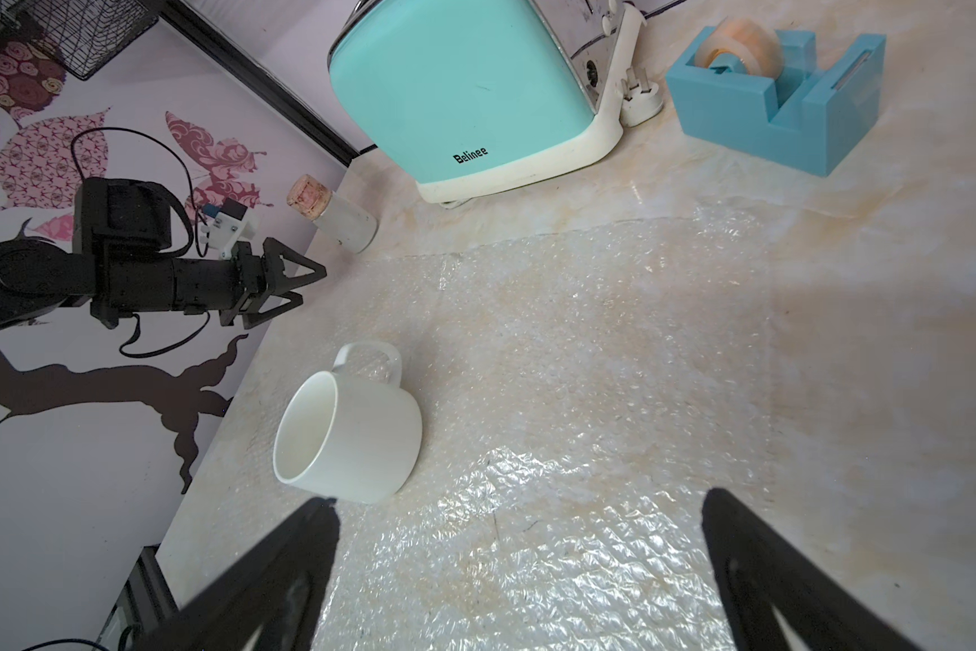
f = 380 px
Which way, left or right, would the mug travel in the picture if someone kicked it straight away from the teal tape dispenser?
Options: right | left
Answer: left
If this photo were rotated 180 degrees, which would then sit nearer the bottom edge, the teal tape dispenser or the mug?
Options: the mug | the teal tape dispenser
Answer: the teal tape dispenser
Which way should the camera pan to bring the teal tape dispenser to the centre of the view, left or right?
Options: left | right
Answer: right
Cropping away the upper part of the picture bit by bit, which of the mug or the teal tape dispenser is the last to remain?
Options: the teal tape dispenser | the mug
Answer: the mug
